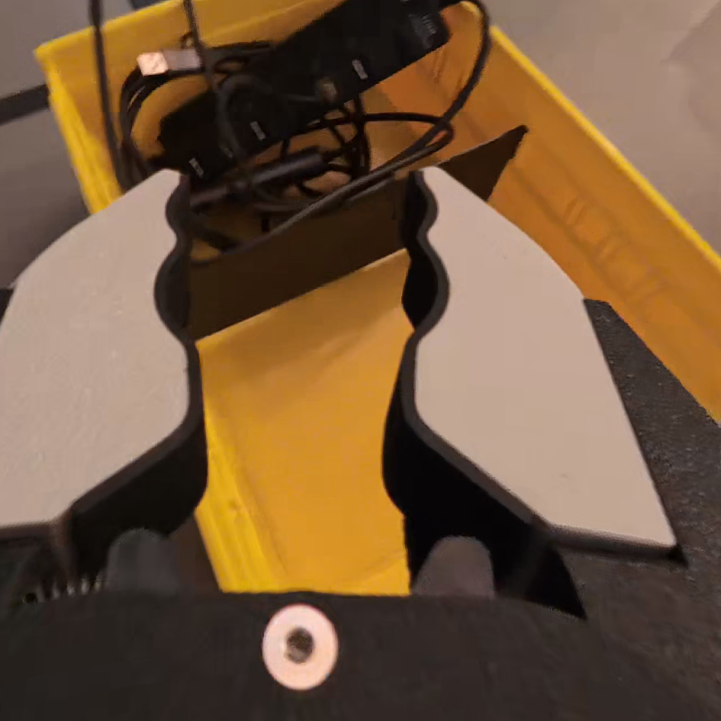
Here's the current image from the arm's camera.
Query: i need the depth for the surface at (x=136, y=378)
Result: Approx. 8 cm
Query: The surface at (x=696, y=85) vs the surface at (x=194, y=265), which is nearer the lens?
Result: The surface at (x=194, y=265)
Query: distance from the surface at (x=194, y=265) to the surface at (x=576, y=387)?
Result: Approx. 20 cm
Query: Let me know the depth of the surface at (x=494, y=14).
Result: Approx. 43 cm
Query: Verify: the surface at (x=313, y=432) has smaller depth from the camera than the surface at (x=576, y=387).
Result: No
